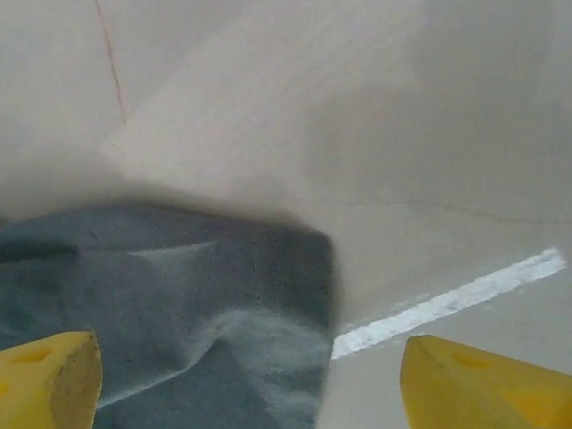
How far does the point at column 133, row 247 lie from the point of view of this shot? 16.5 centimetres, roughly.
what is distance between the point at column 133, row 247 and the point at column 127, row 296 Approximately 1.9 centimetres.
camera to the point at column 462, row 115 distance pls I'd estimate 12.3 centimetres.
Next, the distance between the point at column 462, row 115 and the point at column 68, row 13. approx 12.8 centimetres
How far off is the point at column 373, row 34 from the point at column 130, row 361? Approximately 13.7 centimetres.
depth from camera for the point at column 130, row 361 Its depth is about 17.2 centimetres.
